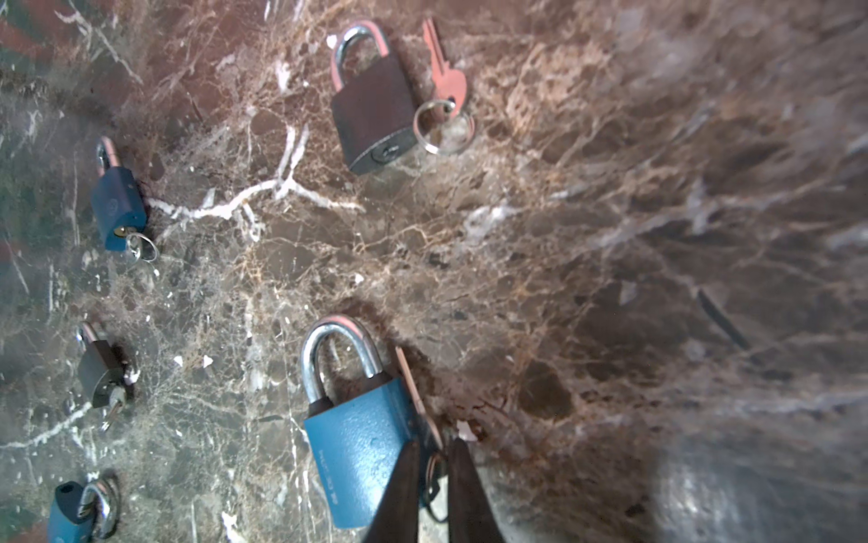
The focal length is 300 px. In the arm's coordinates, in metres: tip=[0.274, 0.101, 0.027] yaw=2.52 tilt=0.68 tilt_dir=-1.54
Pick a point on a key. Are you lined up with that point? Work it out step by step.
Key: pixel (416, 395)
Where the gripper would land, going straight down: (447, 434)
Error right in the image: about -0.011 m
Error up in the image: about 0.012 m
Image right, in the arm's axes = (cos(yaw), sin(yaw)) = (cos(2.52), sin(2.52)) = (-0.813, 0.582)
Image up, in the arm's axes = (-sin(yaw), cos(yaw)) = (-0.582, -0.813)
Move = error right * image right + error up * image up = -0.011 * (-0.813, 0.582) + 0.012 * (-0.582, -0.813) = (0.002, -0.016) m
New position = tip + move = (0.274, 0.101) + (0.002, -0.016) = (0.276, 0.085) m
Length of the move = sqrt(0.002^2 + (-0.016)^2) = 0.016 m
Lined up (within 0.02 m)? 0.016 < 0.02, so yes
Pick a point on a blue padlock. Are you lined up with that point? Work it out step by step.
Blue padlock: pixel (357, 451)
Where the gripper would land, going straight down: (447, 434)
Error right in the image: about -0.027 m
Error up in the image: about -0.005 m
Image right, in the arm's axes = (cos(yaw), sin(yaw)) = (cos(2.52), sin(2.52)) = (-0.813, 0.582)
Image up, in the arm's axes = (-sin(yaw), cos(yaw)) = (-0.582, -0.813)
Move = error right * image right + error up * image up = -0.027 * (-0.813, 0.582) + (-0.005) * (-0.582, -0.813) = (0.025, -0.012) m
New position = tip + move = (0.274, 0.101) + (0.025, -0.012) = (0.299, 0.089) m
Length of the move = sqrt(0.025^2 + (-0.012)^2) = 0.028 m
Lined up (within 0.02 m)? 0.028 >= 0.02, so no
